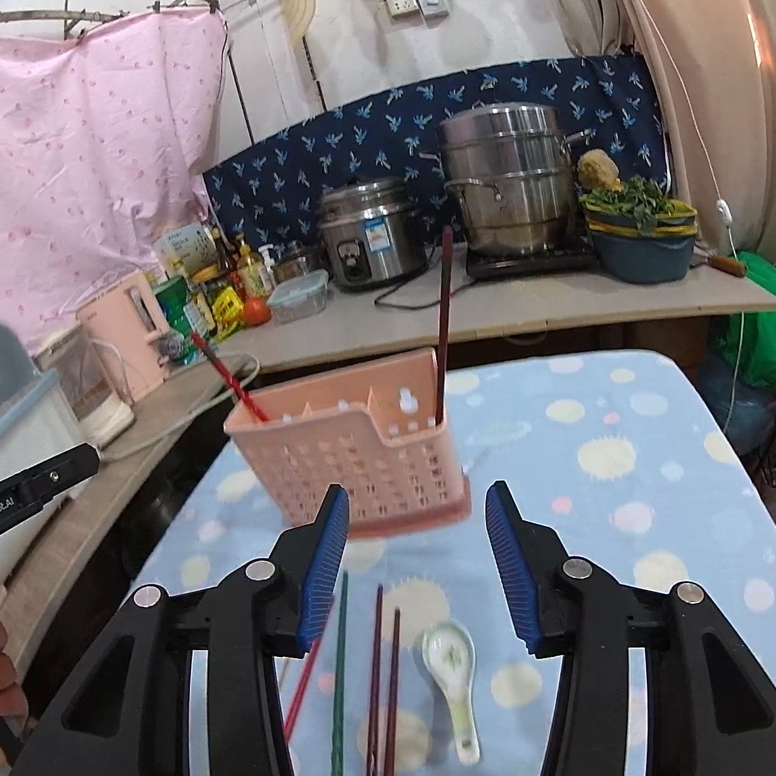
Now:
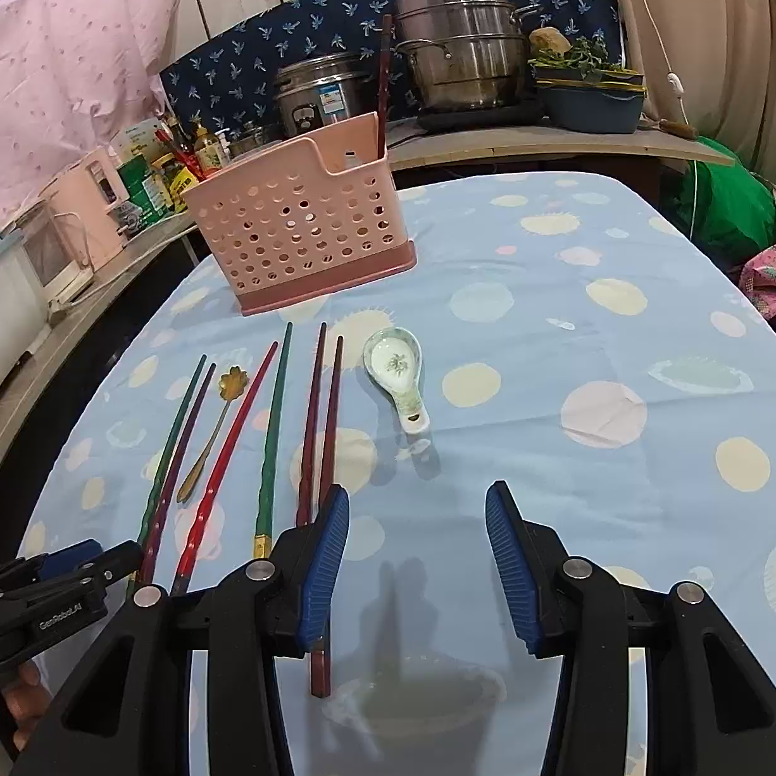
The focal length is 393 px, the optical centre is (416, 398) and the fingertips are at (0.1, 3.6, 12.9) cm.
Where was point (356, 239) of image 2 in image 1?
[412, 496]
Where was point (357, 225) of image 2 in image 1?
[413, 485]
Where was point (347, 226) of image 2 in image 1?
[403, 485]
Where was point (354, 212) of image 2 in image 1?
[410, 475]
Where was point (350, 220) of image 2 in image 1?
[406, 481]
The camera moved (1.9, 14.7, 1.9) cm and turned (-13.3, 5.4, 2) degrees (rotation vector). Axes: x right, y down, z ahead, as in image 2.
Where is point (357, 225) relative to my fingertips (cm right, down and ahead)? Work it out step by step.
In image 1: (413, 485)
Lens distortion: too large to triangulate
Estimated depth ≈ 31.6 cm
Right of the camera ≈ -5.1 cm
Down from the camera ≈ -15.0 cm
Offset = (right, down, depth) - fingertips = (-5.1, -15.0, 31.6) - (0.1, 3.6, 12.9) = (-5.2, -18.6, 18.7) cm
Between the fingers? no
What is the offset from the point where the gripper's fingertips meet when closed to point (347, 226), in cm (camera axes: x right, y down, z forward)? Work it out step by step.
In image 1: (403, 485)
Lens distortion: too large to triangulate
Estimated depth ≈ 31.5 cm
Right of the camera ≈ -6.0 cm
Down from the camera ≈ -14.9 cm
Offset = (right, down, depth) - fingertips = (-6.0, -14.9, 31.5) - (0.1, 3.6, 12.9) = (-6.1, -18.5, 18.6) cm
Between the fingers? no
